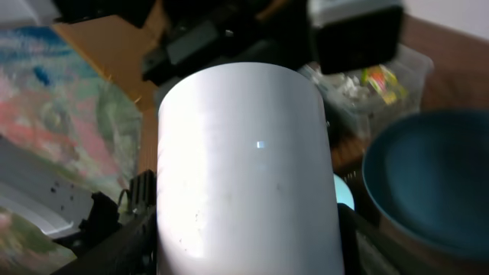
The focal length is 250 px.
Prompt: Hey, is the dark blue plate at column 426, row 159 within 0.8 meters of your fingertips right now? (yes/no)
Response: yes

